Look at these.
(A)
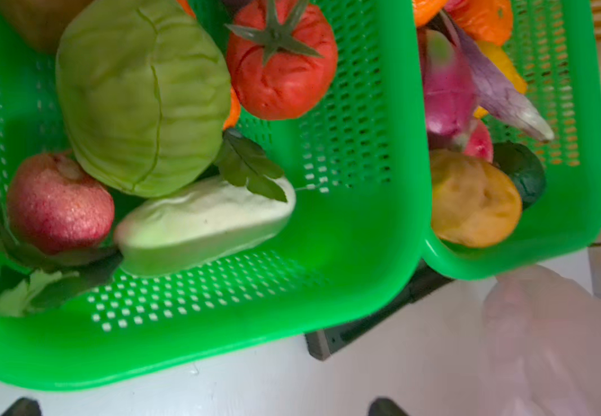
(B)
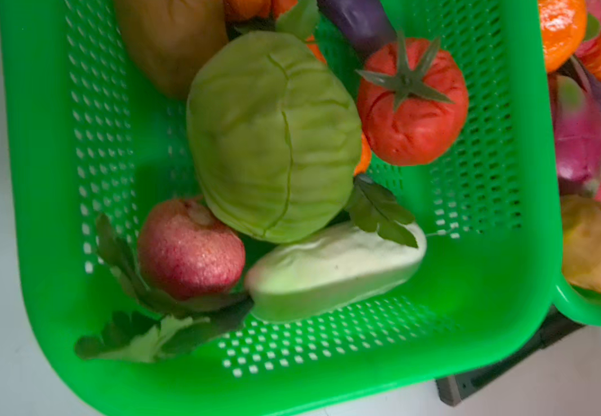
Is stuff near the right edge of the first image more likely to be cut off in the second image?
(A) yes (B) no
(A) yes
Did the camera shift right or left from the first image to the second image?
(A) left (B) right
(A) left
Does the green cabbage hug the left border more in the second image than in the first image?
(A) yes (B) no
(B) no
